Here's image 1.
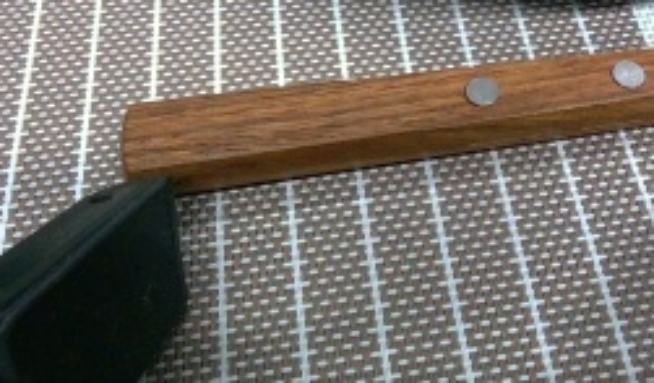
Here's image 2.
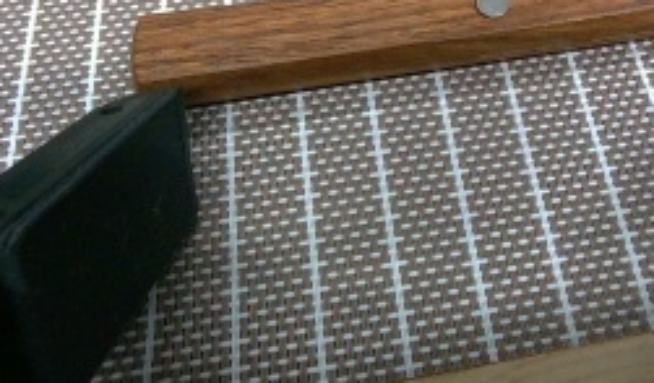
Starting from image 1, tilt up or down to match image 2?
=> Down
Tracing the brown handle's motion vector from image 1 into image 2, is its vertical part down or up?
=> Up
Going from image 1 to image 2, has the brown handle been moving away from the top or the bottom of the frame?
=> The bottom
